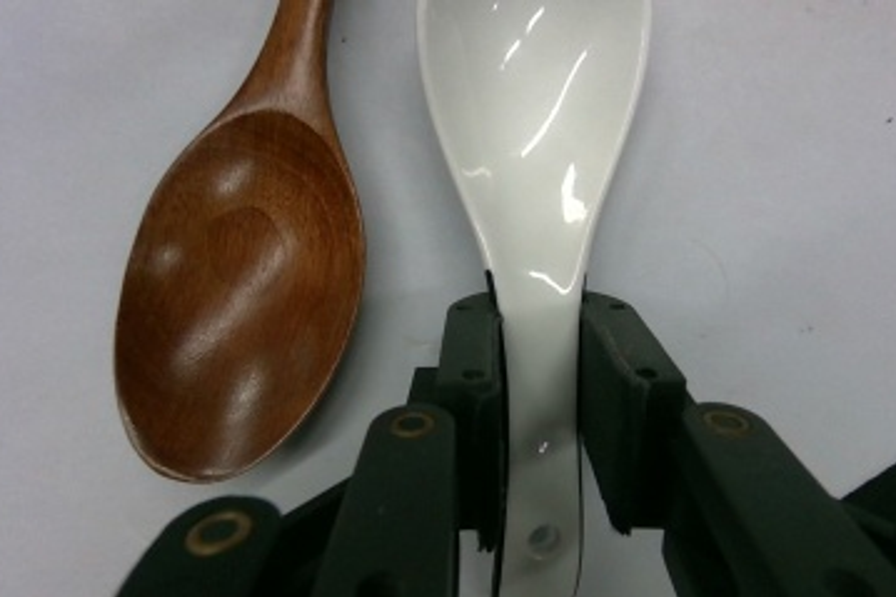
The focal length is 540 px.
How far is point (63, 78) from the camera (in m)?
0.11
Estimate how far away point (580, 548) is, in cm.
9.5
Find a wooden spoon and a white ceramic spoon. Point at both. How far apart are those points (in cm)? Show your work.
Wooden spoon: pixel (243, 288), depth: about 10.0 cm
White ceramic spoon: pixel (537, 161), depth: about 8.8 cm
Gap across the image: about 5.7 cm
Depth gap = 10.0 - 8.8 = 1.2 cm
Distance = sqrt(gap across the image^2 + depth gap^2) = sqrt(5.7^2 + 1.2^2) = 5.8 cm
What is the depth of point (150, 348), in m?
0.10
